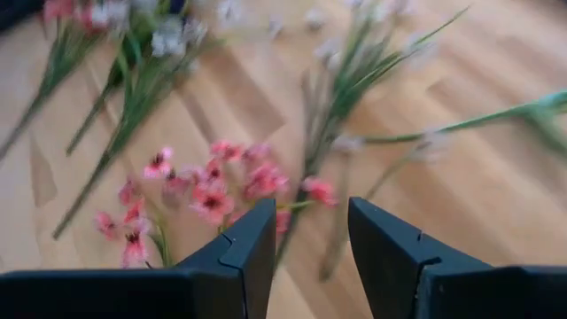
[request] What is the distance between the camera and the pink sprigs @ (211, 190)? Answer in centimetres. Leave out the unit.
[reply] 29.7
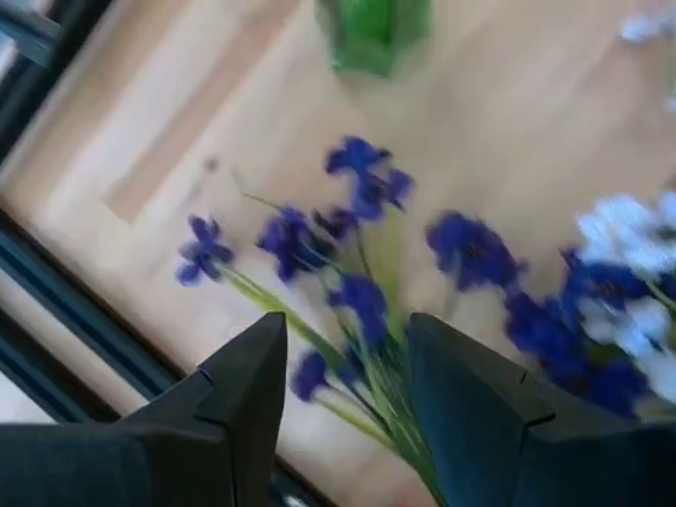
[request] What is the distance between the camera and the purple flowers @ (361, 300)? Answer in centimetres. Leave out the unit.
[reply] 26.4
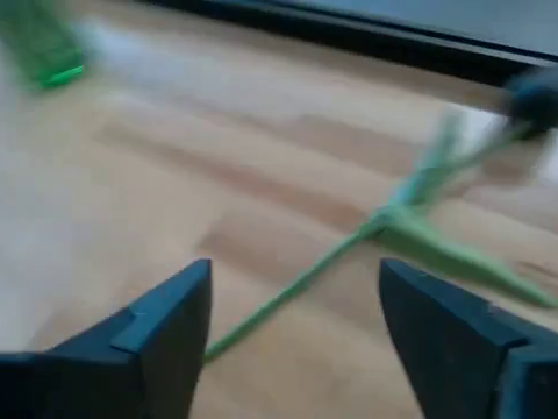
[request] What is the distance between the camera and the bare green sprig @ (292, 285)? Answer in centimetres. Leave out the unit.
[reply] 18.5
